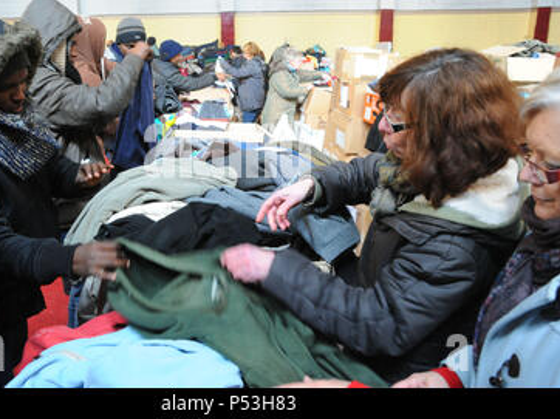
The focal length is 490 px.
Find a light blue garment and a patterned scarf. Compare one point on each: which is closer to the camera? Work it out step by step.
Light blue garment: pixel (127, 364), depth ~ 99.7 cm
Patterned scarf: pixel (20, 141), depth ~ 157.0 cm
Compare the depths: 99.7 < 157.0
Closer: light blue garment
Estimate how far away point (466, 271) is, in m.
1.10
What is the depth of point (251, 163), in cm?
189.1
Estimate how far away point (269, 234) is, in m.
1.55
